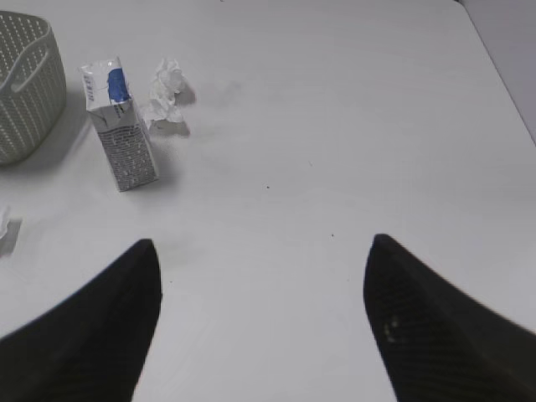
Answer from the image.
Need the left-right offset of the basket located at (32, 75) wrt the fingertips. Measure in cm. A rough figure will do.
Left 21 centimeters
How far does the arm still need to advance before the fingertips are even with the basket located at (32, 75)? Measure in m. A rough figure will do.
Around 0.29 meters
